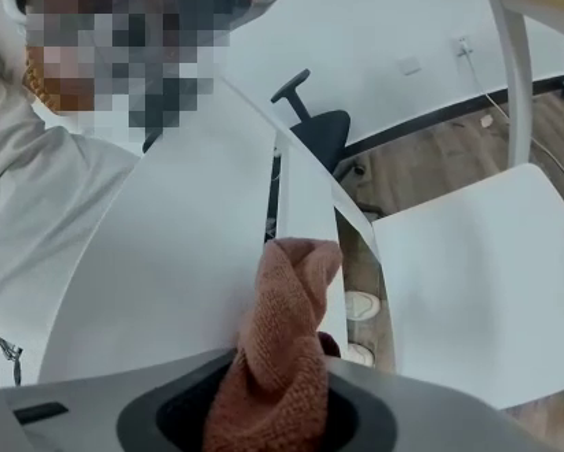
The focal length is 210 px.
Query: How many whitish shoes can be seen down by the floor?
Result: Two whitish shoes can be seen.
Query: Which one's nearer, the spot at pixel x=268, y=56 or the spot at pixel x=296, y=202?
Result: Of the spot at pixel x=268, y=56 and the spot at pixel x=296, y=202, the one in front from the camera's view is the spot at pixel x=296, y=202.
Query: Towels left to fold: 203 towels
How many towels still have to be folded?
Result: 203 towels
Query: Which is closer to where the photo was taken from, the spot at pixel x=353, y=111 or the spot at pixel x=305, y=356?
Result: Of the spot at pixel x=353, y=111 and the spot at pixel x=305, y=356, the lower depth value goes to the spot at pixel x=305, y=356.
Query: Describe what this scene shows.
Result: A reddish-brown cloth hangs in front of the camera at the bottom, with white tabletops beyond it. A person in a light top, with the head area pixelated, is at the upper left, and a black office chair stands near a pale wall. A white chair is on the right, over a wood-look floor.
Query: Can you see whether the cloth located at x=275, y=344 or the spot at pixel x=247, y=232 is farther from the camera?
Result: When the cloth located at x=275, y=344 and the spot at pixel x=247, y=232 are compared by camera distance, the farther is the spot at pixel x=247, y=232.
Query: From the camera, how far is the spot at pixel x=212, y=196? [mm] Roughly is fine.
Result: Seen from the camera, the spot at pixel x=212, y=196 lies at a depth of 137 millimetres.
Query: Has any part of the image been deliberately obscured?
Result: Yes, an area at the upper left is covered with pixelated blocks.
